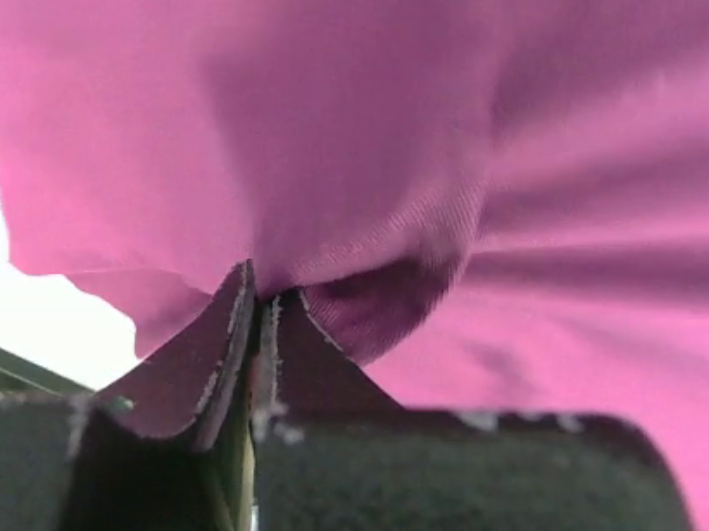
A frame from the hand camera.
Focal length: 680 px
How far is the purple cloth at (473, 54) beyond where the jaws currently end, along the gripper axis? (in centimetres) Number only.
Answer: 4.9
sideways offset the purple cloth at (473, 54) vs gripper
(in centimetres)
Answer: 4.8 to the right
